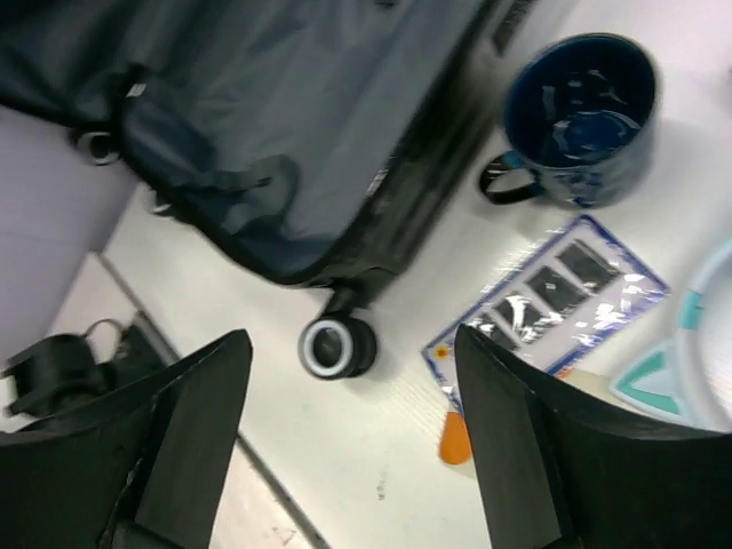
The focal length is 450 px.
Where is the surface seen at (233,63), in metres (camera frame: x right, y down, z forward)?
(-0.169, -0.270, 0.565)

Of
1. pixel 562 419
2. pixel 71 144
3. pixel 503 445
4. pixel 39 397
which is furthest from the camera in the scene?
pixel 71 144

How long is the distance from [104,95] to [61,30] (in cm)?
7.6

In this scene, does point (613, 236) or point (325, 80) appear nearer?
point (613, 236)

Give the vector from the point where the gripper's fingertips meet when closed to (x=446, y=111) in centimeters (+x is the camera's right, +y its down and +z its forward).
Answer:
(5.9, -13.3, 15.8)

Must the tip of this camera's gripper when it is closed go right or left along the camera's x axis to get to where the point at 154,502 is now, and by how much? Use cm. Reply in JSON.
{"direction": "left", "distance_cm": 3.4}

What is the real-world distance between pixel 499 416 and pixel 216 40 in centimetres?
59.6

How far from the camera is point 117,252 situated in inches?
26.65

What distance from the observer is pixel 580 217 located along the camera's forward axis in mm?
333

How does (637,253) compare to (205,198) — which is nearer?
(637,253)

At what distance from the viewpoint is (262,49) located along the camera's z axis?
553mm

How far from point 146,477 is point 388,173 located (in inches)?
9.64

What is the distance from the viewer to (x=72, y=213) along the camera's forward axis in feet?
2.208

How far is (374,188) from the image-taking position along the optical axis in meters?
0.294

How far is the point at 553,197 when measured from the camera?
33.2 cm

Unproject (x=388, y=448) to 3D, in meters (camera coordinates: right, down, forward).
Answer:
(0.017, 0.143, 0.377)

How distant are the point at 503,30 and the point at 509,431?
0.298m

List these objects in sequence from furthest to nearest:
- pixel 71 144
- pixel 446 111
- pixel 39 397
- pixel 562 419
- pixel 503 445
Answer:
pixel 71 144, pixel 39 397, pixel 446 111, pixel 503 445, pixel 562 419

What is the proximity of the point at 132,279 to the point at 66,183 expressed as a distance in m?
0.173

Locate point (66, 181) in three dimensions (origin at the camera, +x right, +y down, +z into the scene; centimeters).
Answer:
(-43.6, -14.0, 64.7)

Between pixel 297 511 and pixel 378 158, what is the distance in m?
0.334

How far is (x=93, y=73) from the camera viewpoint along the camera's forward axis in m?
0.549

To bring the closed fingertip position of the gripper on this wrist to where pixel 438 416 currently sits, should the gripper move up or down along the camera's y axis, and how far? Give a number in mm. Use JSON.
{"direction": "down", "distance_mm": 92}

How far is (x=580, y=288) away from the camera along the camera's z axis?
32.3 cm

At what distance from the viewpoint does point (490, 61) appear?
0.312 m

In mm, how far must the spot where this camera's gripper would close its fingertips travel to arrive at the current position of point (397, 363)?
248

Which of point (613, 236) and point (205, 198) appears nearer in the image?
point (613, 236)
